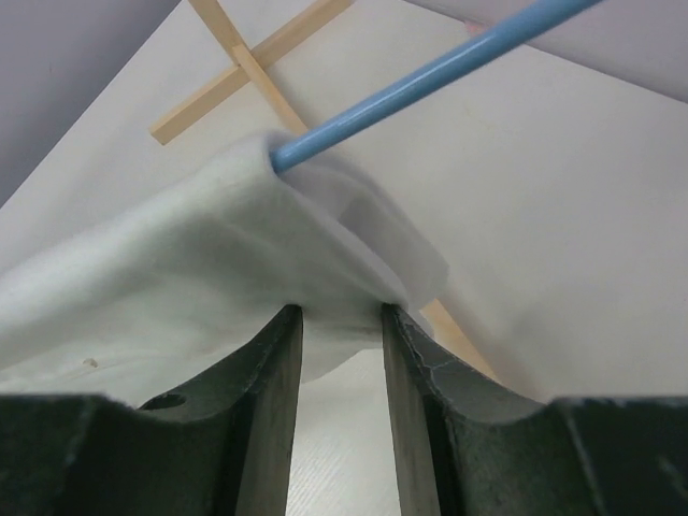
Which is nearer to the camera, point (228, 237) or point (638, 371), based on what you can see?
point (228, 237)

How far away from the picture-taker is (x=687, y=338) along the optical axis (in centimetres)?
32.4

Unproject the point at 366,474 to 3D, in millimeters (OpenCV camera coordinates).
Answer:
(17, 168, 359)

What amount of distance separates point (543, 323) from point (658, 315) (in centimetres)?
7.9

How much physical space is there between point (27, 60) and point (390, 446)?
24.08 inches

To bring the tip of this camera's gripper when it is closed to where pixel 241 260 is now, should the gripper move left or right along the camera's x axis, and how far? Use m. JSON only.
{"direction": "left", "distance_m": 0.029}

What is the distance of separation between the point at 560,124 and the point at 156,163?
0.427 m

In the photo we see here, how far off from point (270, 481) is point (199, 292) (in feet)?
0.239

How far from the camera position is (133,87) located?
0.593 meters

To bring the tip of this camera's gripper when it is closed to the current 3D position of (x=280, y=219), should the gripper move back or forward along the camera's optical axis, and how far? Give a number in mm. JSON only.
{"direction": "back", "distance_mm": 29}

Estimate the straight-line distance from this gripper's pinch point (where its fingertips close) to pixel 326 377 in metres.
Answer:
0.259

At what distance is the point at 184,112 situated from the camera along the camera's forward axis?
528 mm

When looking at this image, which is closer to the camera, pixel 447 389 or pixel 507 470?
pixel 507 470

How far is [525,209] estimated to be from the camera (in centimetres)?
39.0

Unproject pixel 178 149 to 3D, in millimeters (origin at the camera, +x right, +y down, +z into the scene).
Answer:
(-189, -123, 531)

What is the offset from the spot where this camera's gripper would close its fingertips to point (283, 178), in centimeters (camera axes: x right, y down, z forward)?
(-1.4, -3.7, -3.5)

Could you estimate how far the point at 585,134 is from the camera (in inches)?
15.55

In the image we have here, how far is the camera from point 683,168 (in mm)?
362

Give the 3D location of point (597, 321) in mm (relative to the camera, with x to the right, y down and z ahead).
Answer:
(190, 48, 345)

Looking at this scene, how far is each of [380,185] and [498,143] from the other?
11.3 centimetres

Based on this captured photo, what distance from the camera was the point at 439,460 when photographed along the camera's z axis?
0.064 metres

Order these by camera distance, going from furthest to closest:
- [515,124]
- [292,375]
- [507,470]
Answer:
[515,124]
[292,375]
[507,470]

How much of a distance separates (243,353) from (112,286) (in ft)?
0.210

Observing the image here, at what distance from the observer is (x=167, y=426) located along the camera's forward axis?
0.044 meters

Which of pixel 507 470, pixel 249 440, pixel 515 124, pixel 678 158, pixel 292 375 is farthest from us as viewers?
pixel 515 124

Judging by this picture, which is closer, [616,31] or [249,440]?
[249,440]

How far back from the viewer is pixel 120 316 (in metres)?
0.154
